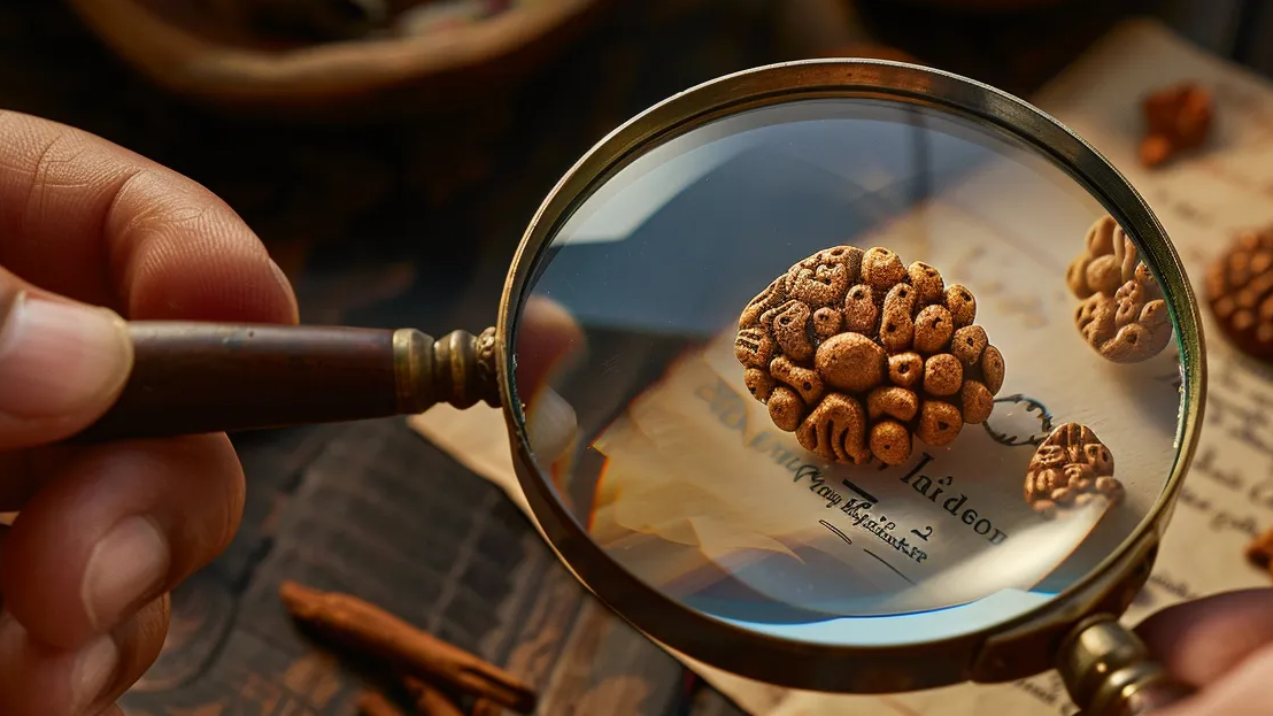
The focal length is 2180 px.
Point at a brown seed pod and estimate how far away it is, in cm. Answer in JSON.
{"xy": [868, 356], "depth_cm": 23.1}
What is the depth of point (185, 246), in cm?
26.4
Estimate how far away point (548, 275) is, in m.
0.238
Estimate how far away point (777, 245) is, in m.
0.243
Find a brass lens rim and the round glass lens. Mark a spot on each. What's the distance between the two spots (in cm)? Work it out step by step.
Brass lens rim: pixel (807, 653), depth ≈ 23.0 cm
Round glass lens: pixel (854, 375), depth ≈ 23.1 cm
Difference across the image ≈ 3.0 cm
Depth difference = 23.1 - 23.0 = 0.1 cm
Straight-line distance = √(difference across the image² + depth difference²) = √(3.0² + 0.1²) = 3.0 cm
